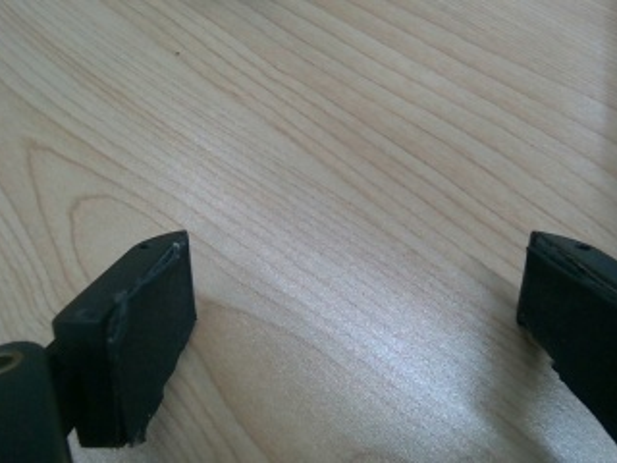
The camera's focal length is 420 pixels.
Looking at this photo, what's the depth of point (186,97), in mm? No need to be exact.
Answer:
It's 140 millimetres away.
Say which is nearer to the lens: point (367,411) or point (112,251).
Answer:
Point (367,411), it seems.
does point (336,201) exceed 50 millimetres in distance from the camera
(yes/no)
Answer:
yes
Find the depth of point (155,174). Give it in mm. No need to be exact.
Answer:
125 millimetres or so.
If I'm looking through this camera, how far away is point (403,290), in mm? No need to be exact.
Answer:
Point (403,290) sits about 106 millimetres away.
Point (186,97) and point (155,151): distance, in mm? No need to be exact.
Answer:
The distance is about 24 millimetres.
For the log: distance between point (367,411) and point (112,251), in mm? No need to be exact.
Answer:
That's roughly 77 millimetres.
